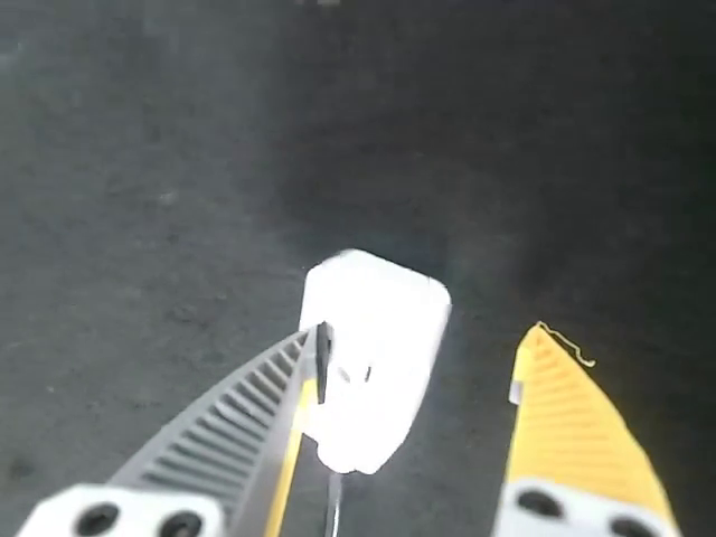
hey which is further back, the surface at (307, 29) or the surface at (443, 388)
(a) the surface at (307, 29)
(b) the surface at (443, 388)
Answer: b
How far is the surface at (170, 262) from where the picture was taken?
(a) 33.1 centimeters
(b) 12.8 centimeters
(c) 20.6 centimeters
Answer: b
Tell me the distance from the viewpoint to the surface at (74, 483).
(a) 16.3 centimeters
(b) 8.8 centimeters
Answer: a
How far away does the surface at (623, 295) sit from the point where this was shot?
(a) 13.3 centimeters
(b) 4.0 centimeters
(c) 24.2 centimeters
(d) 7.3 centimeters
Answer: a
